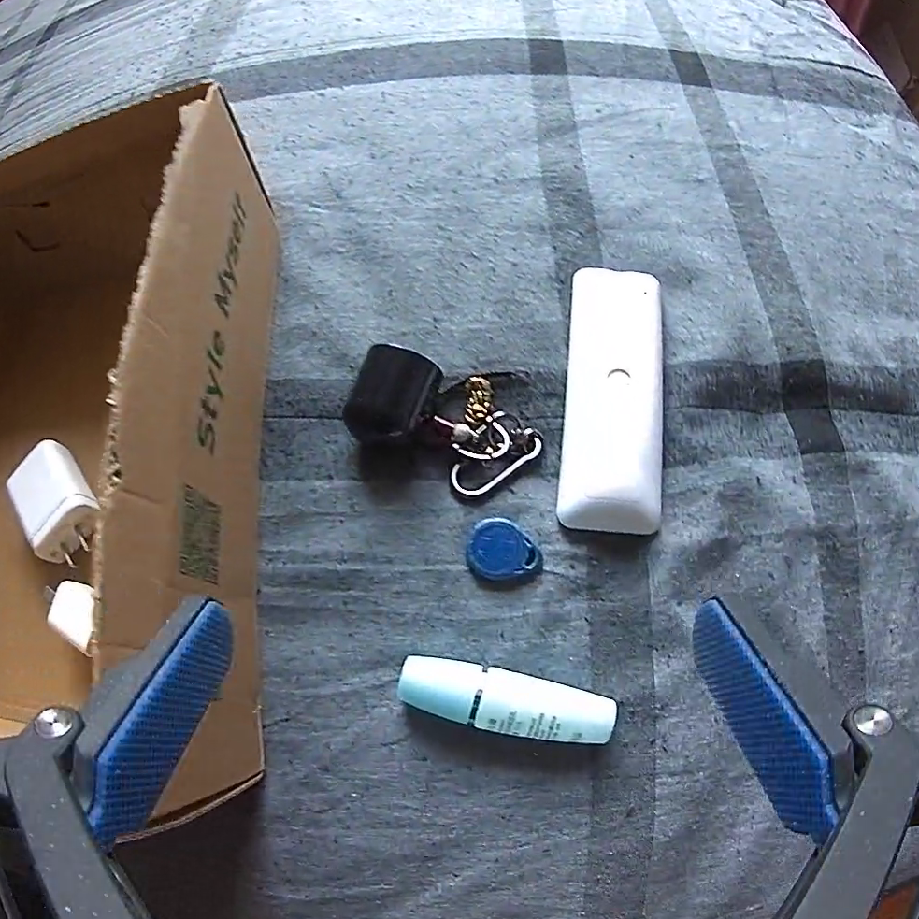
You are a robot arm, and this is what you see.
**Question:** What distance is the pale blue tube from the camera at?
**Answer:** 0.206 metres.

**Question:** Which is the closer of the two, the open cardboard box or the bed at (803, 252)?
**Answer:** The open cardboard box.

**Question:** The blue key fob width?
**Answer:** 0.033 metres.

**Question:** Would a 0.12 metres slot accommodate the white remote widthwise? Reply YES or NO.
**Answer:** YES.

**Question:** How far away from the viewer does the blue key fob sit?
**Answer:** 0.246 metres.

